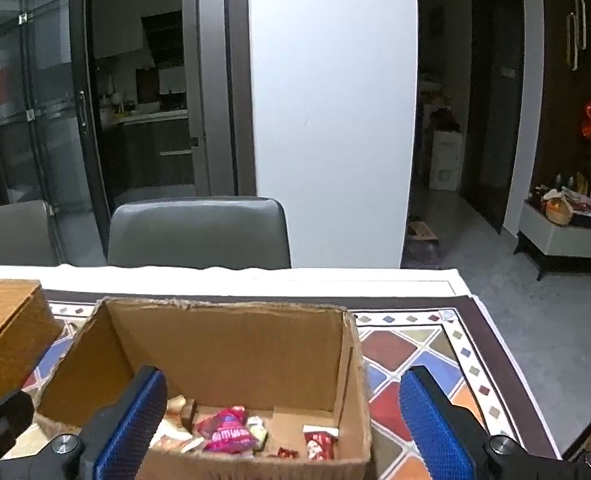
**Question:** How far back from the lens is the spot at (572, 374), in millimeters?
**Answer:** Roughly 1209 mm from the viewpoint.

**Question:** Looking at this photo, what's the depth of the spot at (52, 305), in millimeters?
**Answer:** 547 mm or so.

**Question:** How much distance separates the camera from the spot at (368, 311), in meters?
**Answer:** 0.542 m, roughly.

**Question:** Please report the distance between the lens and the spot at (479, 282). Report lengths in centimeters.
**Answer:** 191.2 cm, roughly.

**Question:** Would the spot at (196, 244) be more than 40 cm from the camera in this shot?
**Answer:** yes

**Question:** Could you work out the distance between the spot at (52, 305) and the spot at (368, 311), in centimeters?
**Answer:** That's roughly 55.0 cm.

